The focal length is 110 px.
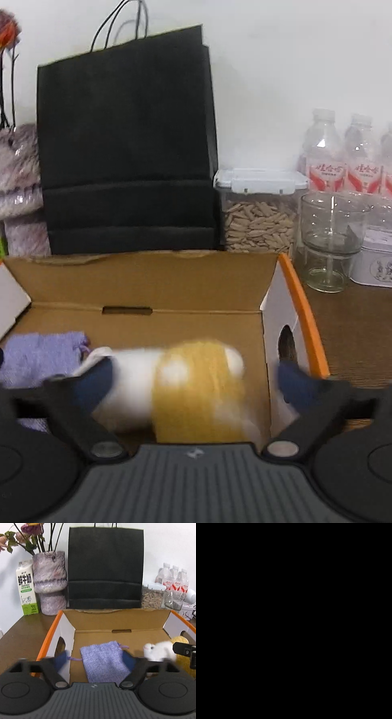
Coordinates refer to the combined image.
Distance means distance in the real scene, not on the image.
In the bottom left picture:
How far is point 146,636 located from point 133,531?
0.345 m

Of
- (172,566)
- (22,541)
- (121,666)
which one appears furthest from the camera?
(172,566)

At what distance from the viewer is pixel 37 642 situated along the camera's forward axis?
0.897 feet

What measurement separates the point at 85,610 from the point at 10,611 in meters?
0.541

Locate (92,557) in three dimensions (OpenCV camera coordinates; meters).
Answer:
(-0.018, -0.208, 0.327)

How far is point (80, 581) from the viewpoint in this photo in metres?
0.361

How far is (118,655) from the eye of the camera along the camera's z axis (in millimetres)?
230

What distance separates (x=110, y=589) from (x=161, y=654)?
27.3cm

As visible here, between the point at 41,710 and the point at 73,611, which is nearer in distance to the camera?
the point at 41,710

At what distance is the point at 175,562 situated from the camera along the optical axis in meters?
0.410

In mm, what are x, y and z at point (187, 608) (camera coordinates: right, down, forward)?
(399, -57, 382)

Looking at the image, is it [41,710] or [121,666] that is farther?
[121,666]

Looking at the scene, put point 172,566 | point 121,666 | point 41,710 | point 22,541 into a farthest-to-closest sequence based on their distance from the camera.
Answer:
point 172,566 → point 22,541 → point 121,666 → point 41,710

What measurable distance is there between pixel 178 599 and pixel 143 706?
543 mm

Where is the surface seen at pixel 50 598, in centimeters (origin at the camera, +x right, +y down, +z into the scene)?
(-17.8, -8.4, 38.7)

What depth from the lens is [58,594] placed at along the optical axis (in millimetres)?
399

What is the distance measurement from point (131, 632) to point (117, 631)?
4.1 centimetres

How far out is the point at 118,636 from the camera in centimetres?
30.2

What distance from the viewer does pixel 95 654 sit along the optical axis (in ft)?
0.752

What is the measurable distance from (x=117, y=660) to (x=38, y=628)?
10.74 inches

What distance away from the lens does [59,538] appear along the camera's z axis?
36.1 centimetres

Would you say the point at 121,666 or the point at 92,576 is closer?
the point at 121,666

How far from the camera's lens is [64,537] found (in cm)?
36.5
